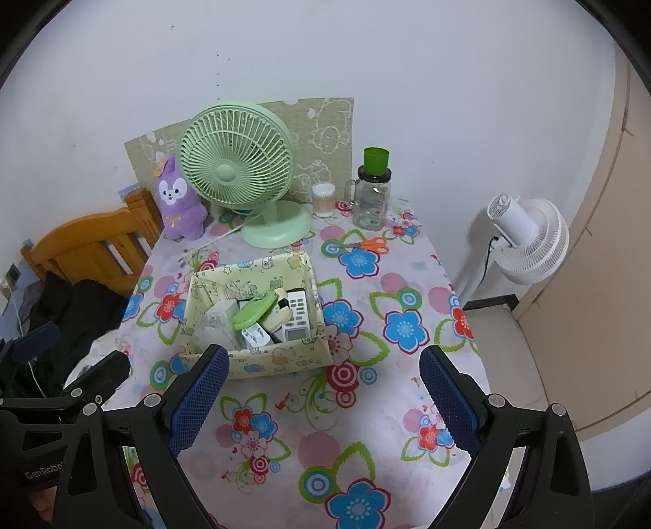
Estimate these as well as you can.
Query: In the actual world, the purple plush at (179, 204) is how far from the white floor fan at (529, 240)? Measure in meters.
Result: About 0.943 m apart.
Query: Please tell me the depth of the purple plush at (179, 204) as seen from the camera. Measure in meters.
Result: 0.510 m, roughly.
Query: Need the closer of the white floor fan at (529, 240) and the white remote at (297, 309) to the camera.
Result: Looks like the white remote.
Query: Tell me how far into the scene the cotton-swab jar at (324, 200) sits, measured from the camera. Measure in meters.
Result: It's 0.571 m away.
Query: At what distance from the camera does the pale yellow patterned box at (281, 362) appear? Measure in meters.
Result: Depth: 0.314 m.
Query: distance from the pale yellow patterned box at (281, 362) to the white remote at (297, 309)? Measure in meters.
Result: Approximately 0.108 m.
